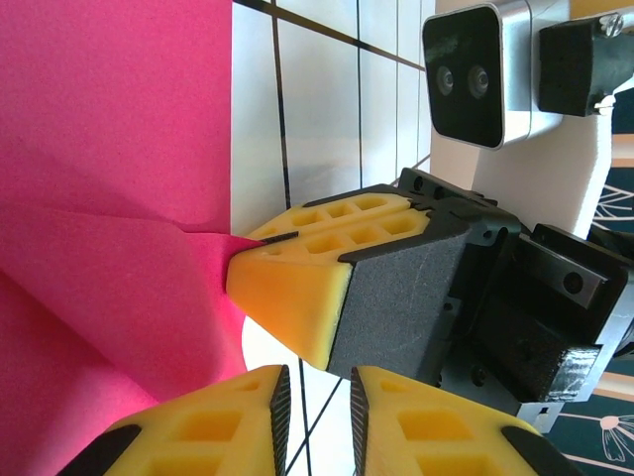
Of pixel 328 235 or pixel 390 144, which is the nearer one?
pixel 328 235

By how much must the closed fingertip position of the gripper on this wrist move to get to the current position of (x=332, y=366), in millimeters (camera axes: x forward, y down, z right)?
(21, 3, 4)

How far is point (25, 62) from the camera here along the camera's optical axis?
71mm

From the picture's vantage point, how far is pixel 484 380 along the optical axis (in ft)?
0.400

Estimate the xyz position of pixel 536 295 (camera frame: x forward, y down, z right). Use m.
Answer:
(0.118, 0.017, 0.067)

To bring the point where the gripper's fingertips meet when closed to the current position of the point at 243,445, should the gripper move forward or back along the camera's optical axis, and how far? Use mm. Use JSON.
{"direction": "back", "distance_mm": 34}

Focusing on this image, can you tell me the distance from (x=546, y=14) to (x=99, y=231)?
0.404 ft

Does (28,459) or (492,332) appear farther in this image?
(492,332)

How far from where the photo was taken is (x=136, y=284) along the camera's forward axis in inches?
3.76

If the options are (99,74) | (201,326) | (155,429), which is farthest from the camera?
(201,326)

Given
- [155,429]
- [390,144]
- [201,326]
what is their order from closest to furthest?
[155,429] < [201,326] < [390,144]

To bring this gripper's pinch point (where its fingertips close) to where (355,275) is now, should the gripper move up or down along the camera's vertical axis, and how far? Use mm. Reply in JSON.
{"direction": "up", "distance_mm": 25}

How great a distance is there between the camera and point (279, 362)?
172 millimetres

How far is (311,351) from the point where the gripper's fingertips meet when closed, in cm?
1.9

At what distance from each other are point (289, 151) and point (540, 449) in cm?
13.4

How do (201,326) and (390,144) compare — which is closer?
(201,326)

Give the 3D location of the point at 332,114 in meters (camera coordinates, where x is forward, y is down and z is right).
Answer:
(0.202, -0.065, 0.009)

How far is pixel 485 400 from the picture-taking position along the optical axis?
121 mm

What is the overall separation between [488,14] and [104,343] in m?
0.128

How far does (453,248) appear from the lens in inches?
4.36

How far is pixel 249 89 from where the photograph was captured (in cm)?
13.4

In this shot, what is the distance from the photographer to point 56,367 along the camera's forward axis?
0.080 m

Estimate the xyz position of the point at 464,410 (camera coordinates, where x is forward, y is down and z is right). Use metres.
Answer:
(0.069, 0.030, 0.026)

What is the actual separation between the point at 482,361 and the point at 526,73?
0.086 meters

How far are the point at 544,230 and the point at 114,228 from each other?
12.4 cm

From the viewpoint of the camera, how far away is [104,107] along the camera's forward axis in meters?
0.086

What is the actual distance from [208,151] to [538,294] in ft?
0.356
